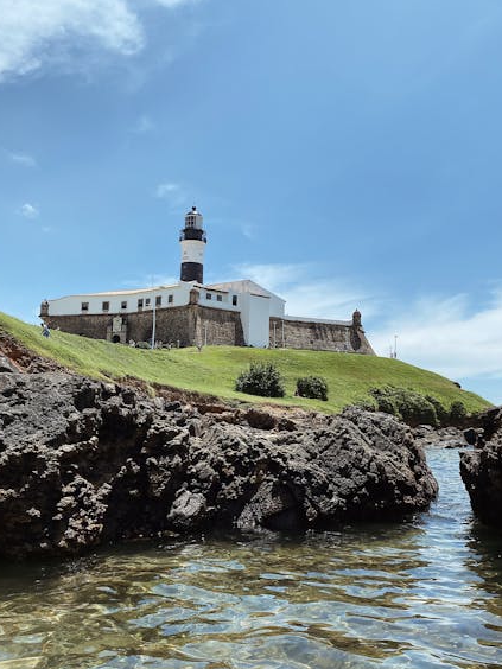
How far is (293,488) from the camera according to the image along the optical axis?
11.3 m

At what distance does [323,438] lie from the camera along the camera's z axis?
42.6 feet

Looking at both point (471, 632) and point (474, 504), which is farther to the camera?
point (474, 504)

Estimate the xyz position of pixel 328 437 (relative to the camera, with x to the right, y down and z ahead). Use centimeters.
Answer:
(167, 224, 1294)

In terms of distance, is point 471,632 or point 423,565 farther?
point 423,565

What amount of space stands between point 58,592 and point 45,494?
174 cm

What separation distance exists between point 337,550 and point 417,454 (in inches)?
286

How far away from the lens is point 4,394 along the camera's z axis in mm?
8972

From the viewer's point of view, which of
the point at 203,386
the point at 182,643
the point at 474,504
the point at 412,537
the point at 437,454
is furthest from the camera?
the point at 203,386

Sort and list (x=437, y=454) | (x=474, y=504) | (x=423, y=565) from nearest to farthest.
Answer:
(x=423, y=565) < (x=474, y=504) < (x=437, y=454)

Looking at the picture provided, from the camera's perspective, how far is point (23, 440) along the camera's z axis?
827 cm

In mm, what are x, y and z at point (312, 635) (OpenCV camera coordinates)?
(585, 2861, 5649)

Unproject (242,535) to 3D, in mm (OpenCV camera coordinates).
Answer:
(-144, 3470, 10227)

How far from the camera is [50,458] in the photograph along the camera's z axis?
26.9ft

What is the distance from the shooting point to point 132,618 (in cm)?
604

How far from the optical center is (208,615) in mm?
6209

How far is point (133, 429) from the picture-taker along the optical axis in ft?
31.7

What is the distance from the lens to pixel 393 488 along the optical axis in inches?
508

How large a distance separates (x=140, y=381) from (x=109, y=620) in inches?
1426

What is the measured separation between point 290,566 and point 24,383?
484 cm

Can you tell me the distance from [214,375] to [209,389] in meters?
12.0

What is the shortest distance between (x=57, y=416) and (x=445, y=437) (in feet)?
186

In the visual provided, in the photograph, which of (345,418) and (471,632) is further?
(345,418)
